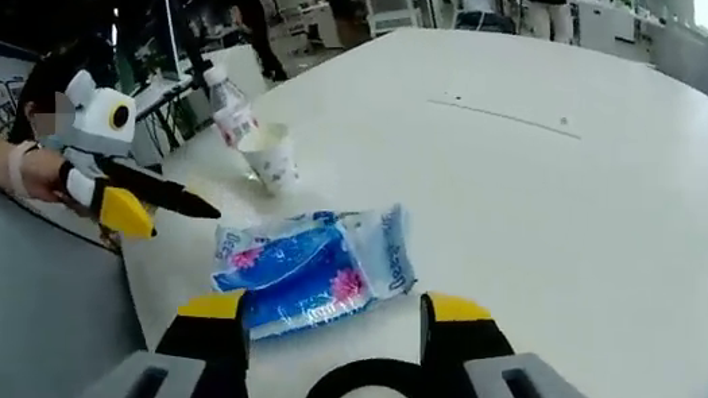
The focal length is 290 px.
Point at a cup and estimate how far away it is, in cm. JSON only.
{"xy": [266, 149], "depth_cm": 32.7}
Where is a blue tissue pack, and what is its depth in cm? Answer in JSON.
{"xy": [316, 267], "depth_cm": 23.7}
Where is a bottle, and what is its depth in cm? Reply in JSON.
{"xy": [235, 122], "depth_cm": 37.2}
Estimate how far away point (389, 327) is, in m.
0.204
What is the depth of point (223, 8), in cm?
451.1
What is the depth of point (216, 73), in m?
0.349
